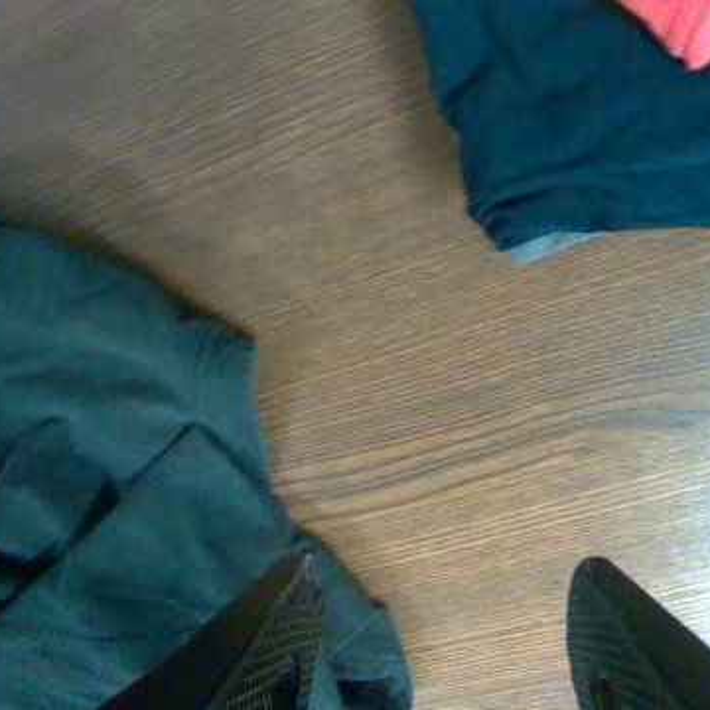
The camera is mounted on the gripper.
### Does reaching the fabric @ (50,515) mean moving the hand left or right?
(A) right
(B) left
B

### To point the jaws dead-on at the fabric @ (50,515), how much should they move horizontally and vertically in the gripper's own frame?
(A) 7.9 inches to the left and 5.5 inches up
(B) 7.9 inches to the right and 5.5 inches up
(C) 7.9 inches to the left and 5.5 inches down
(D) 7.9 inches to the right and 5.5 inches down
C

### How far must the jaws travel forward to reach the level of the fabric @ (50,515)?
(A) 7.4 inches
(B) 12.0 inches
A

